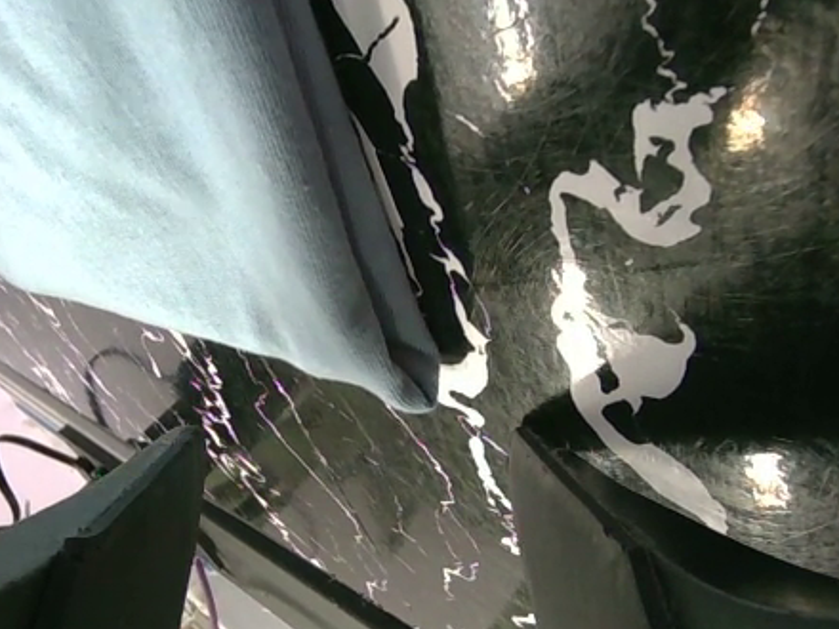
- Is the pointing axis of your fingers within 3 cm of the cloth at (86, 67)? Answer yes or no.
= No
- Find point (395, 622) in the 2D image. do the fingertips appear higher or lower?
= Higher
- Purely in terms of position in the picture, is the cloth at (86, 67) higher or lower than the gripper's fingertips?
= Higher
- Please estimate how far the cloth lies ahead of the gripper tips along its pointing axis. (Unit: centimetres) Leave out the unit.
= 2.9
